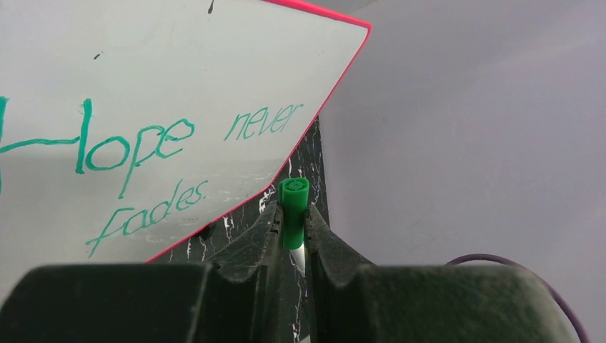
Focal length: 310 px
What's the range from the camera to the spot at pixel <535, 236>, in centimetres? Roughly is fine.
Around 56 centimetres
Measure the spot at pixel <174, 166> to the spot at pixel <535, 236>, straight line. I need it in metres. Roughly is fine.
Around 0.64 metres
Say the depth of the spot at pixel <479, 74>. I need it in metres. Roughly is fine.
Around 0.63 metres
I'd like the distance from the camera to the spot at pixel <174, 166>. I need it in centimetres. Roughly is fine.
Around 24 centimetres
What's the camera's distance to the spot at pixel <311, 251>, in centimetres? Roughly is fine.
Around 9 centimetres
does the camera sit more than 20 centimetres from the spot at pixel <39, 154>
No
